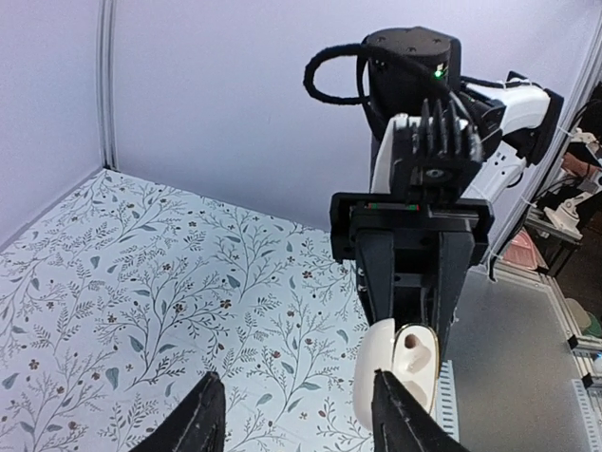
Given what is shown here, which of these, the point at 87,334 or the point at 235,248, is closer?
the point at 87,334

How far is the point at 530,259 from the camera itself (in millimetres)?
780

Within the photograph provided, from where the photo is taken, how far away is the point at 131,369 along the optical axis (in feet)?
1.188

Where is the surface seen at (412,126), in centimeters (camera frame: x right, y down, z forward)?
(4.0, -3.6, 10.8)

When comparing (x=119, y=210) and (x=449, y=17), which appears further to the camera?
(x=119, y=210)

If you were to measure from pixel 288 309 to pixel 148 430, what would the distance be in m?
0.284

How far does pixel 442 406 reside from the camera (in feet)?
1.335

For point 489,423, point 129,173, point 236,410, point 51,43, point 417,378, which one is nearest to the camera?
point 417,378

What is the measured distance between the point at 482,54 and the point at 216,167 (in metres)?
0.618

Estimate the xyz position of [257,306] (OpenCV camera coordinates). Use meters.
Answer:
(-0.069, 0.128, 0.503)

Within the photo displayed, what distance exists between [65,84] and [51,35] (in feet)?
0.387

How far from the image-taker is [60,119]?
537 mm

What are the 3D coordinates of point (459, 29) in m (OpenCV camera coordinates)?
(0.292, -0.359, 0.472)

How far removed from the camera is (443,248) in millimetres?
161

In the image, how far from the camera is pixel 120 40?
22.93 inches

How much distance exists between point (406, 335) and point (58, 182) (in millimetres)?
761

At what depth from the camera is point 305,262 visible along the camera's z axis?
1.996 feet

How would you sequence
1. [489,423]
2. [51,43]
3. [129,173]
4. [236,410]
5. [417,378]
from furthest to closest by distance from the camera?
1. [129,173]
2. [51,43]
3. [489,423]
4. [236,410]
5. [417,378]

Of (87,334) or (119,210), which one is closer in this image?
(87,334)

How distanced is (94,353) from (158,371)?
0.097m

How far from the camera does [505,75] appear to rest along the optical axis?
1.624 ft

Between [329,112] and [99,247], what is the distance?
0.509m

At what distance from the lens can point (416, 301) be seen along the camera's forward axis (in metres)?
0.203
